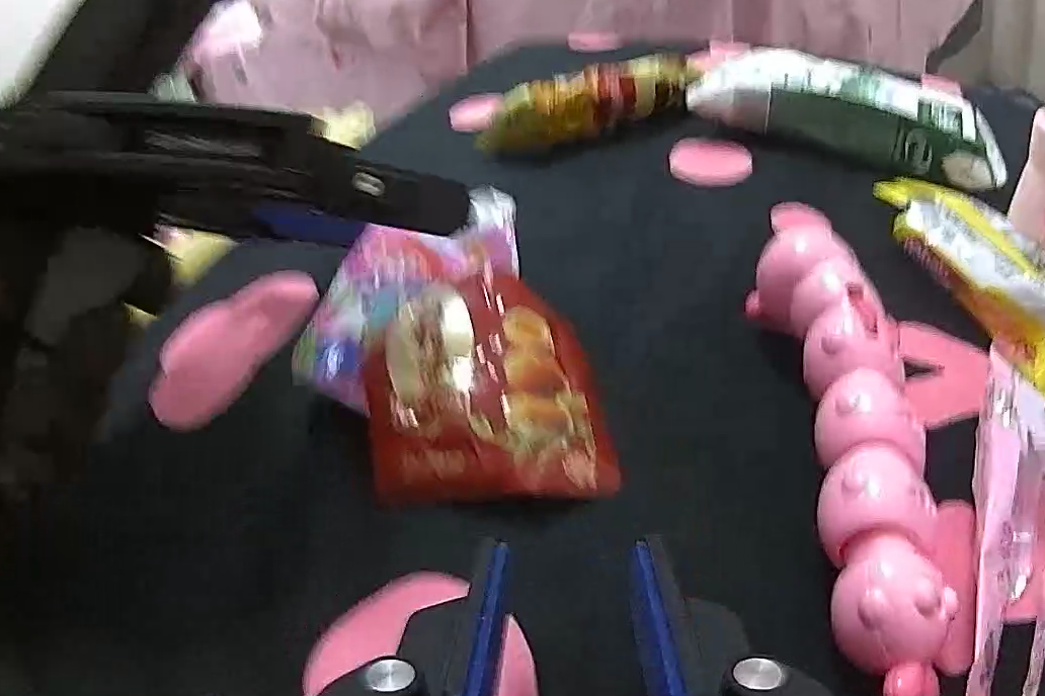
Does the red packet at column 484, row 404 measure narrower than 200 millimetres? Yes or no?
Yes.
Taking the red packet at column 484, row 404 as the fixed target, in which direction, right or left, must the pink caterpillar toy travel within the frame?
left
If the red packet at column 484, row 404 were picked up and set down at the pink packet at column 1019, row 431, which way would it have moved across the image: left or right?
right
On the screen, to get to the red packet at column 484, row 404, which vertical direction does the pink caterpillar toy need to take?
up
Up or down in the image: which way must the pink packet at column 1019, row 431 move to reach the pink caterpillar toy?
down
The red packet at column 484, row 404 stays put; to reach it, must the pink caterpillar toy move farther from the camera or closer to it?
farther
